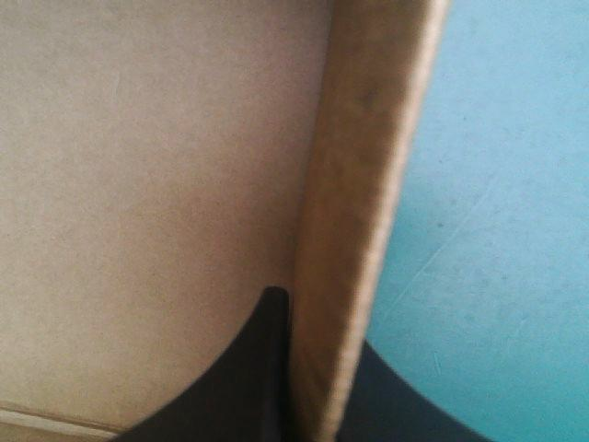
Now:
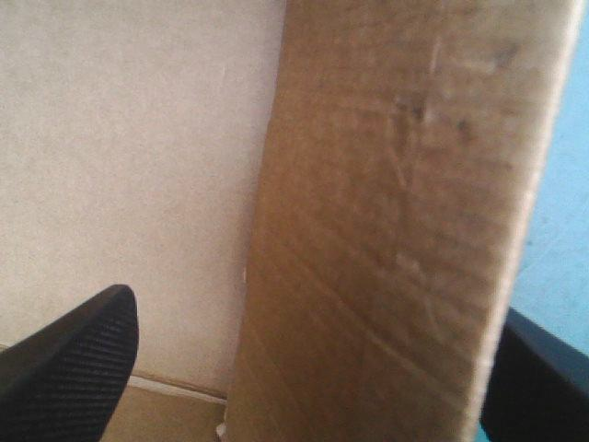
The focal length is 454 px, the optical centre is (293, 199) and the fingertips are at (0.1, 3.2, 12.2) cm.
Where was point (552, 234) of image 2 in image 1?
[462, 214]
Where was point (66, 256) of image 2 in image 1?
out of view
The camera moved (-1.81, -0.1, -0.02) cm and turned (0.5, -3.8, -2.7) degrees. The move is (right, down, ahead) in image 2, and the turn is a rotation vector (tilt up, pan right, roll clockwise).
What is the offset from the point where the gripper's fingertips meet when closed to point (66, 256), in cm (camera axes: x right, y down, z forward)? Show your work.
Same point in image 1: out of view, so can't triangulate
Estimated depth ≈ 19.3 cm
Right of the camera ≈ -9.5 cm
Down from the camera ≈ 2.4 cm
From the fingertips = (right, down, depth) − fingertips = (-9.5, 2.4, 19.3) − (0.1, 3.2, 12.2) = (-9.6, -0.8, 7.1) cm
Between the fingers? no
